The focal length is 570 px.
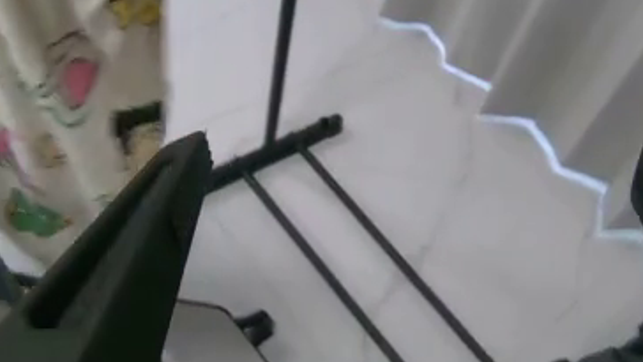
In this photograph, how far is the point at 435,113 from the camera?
143.8cm

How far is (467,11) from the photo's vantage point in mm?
1421

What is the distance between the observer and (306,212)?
1.201m

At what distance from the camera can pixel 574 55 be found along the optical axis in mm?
1260

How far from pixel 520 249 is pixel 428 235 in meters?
0.215

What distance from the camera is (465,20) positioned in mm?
1439

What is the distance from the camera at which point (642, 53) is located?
3.569 feet

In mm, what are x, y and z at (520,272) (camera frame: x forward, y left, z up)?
(1198, -431, -199)

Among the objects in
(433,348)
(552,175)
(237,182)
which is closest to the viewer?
(433,348)

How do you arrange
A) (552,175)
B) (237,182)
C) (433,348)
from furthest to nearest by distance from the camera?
(552,175), (237,182), (433,348)

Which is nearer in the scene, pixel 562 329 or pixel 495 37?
pixel 562 329

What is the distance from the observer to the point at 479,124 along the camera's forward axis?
1.441 meters

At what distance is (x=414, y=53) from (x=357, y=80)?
0.213 metres

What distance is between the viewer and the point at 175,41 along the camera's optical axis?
1.429 metres

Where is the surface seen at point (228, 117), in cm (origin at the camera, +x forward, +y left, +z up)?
(131.4, 20.7, 14.5)

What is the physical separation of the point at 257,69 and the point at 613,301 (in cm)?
99.2

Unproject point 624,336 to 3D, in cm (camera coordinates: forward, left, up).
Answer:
(114.6, -64.1, -33.1)

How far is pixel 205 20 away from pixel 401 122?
0.571m

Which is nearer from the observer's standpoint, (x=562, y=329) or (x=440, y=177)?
(x=562, y=329)

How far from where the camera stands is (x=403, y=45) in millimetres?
1576

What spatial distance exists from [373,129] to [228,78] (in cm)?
36.7

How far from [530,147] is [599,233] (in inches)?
10.91

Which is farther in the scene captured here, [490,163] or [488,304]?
[490,163]
